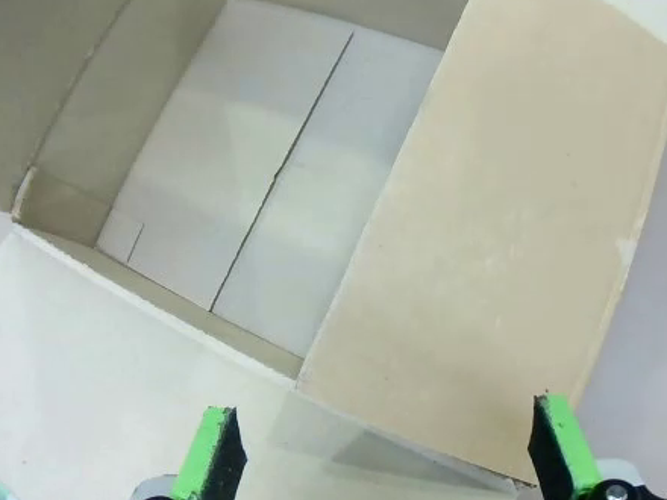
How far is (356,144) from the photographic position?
1.265ft

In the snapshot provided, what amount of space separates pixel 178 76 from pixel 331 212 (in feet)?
0.586

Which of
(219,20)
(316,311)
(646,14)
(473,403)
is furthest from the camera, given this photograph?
(219,20)

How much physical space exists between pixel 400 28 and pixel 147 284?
26.1 cm

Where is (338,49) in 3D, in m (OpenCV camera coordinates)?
(0.003, -0.154, 0.403)

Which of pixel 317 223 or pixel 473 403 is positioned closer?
pixel 473 403

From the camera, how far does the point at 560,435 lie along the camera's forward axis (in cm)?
11.4

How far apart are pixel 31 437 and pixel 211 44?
331mm

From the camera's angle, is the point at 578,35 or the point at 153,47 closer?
the point at 578,35

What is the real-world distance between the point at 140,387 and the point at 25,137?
0.578 feet

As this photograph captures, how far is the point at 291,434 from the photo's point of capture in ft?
0.827

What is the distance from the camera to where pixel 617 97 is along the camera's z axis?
23.9 cm

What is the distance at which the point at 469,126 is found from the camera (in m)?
0.231

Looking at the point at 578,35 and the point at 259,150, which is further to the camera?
the point at 259,150

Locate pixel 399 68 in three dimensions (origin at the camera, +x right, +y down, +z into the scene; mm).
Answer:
(48, -134, 390)

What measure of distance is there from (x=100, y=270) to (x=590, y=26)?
0.318 m

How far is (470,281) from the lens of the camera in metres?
0.226

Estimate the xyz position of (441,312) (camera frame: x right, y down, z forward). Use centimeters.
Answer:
(4.5, 2.6, 22.4)

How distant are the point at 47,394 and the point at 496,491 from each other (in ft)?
0.766

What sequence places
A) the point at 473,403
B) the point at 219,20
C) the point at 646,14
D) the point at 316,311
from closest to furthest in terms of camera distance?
the point at 473,403, the point at 646,14, the point at 316,311, the point at 219,20

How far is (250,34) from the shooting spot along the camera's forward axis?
0.424 metres

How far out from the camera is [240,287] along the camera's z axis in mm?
383

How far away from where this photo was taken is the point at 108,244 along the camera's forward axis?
417 mm
